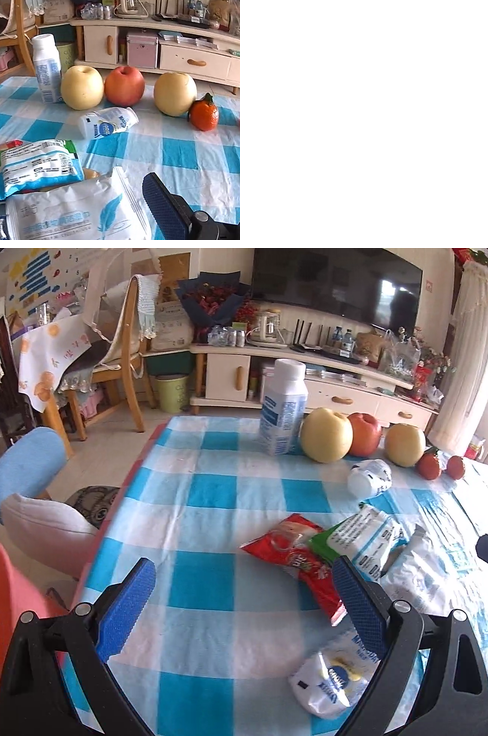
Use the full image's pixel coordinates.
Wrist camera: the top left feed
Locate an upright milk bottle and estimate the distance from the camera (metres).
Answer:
[46,69], 0.313 metres

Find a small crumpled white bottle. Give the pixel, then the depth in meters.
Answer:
(109, 123), 0.282 meters

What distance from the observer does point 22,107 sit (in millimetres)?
346

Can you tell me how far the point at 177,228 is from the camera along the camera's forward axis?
2.95 inches

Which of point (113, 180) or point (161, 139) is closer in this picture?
point (113, 180)

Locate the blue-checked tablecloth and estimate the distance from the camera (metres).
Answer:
(210,156), 0.268 metres

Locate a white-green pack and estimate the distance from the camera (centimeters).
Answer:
(39, 166), 18.6 centimeters

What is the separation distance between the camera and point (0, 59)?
1.456 metres

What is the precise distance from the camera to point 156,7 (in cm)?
133.1

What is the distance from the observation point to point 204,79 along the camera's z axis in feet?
4.283

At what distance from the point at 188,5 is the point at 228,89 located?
70.9 cm

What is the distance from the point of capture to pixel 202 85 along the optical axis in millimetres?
1371

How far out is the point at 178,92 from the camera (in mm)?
305

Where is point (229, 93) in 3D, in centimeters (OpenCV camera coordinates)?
(87.3, -20.0, 130.9)

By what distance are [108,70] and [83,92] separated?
1.206 m

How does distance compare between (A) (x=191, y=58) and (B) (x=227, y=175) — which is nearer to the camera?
(B) (x=227, y=175)

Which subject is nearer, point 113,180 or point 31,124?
point 113,180

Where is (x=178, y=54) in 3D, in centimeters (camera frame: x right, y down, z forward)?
(42.7, -44.7, 123.8)

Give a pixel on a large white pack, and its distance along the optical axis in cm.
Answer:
(79,222), 16.0 cm

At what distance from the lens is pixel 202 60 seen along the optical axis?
123.1cm

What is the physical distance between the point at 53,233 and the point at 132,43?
1244 millimetres

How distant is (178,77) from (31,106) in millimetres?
282

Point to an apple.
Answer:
(124, 84)
